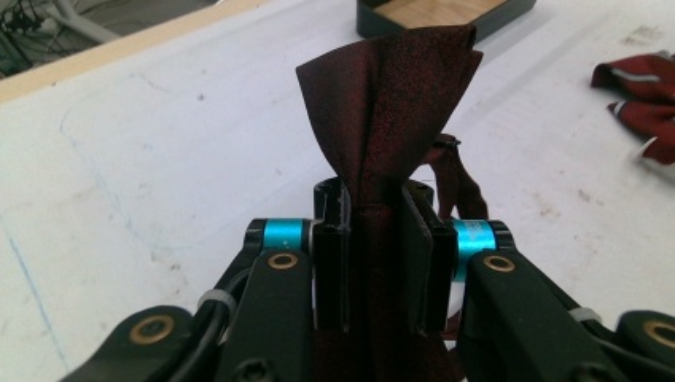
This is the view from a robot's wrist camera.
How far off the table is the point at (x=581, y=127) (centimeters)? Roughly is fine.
0 cm

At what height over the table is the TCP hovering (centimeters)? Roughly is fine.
9 cm

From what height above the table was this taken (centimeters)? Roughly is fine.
18 cm

